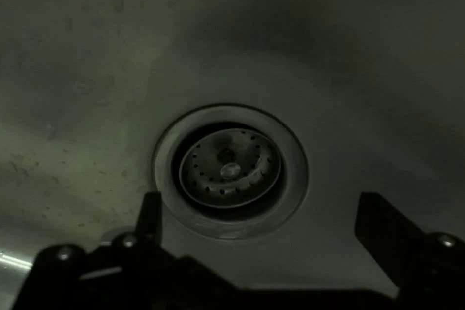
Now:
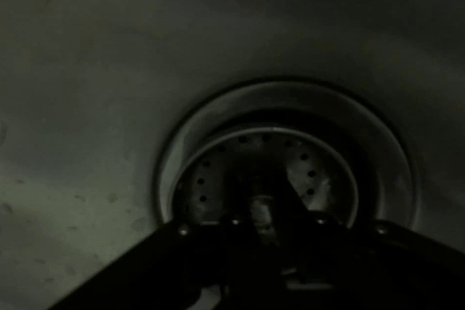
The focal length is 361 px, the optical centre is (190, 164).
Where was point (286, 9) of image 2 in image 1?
[230, 66]
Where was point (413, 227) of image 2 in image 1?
[307, 191]
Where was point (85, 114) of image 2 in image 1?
[108, 122]
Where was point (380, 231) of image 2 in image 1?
on the gripper
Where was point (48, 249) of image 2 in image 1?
[81, 205]
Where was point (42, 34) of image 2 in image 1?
[81, 73]
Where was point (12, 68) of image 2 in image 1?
[61, 93]
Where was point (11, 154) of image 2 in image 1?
[58, 145]
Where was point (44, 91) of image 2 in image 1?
[81, 107]
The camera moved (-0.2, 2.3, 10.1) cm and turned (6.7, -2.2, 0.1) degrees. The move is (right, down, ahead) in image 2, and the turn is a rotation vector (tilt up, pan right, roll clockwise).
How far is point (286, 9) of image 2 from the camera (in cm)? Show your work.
In image 1: (230, 66)
Lens distortion: small
Without the rotation = (230, 66) rotated by (-6.7, 2.2, -0.1) degrees = (243, 110)
Parallax in y = 110 - 9 = 101 px
Pixels from centre = 110 - 164 = -54 px
Depth = (focal length · move down - pixels from centre · move ahead) / parallax = (361 · 2.3 - (-54) · 10.1) / 101 = (830.3 - (-545.4)) / 101 = 1375.7 / 101 = 13.6 cm
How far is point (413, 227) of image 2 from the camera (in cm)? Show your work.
In image 1: (307, 191)
Lens distortion: small
Without the rotation = (307, 191) rotated by (-6.7, 2.2, -0.1) degrees = (325, 234)
Parallax in x = 325 - 413 = -88 px
Pixels from centre = 325 - 190 = 135 px
Depth = (focal length · move right - pixels from centre · move ahead) / parallax = (361 · (-0.2) - 135 · 10.1) / (-88) = (-72.2 - 1363.5) / (-88) = -1435.7 / (-88) = 16.3 cm
